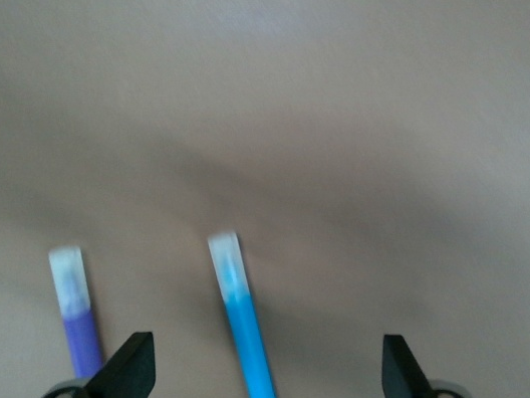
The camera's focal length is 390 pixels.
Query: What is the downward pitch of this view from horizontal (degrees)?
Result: Approx. 71°.
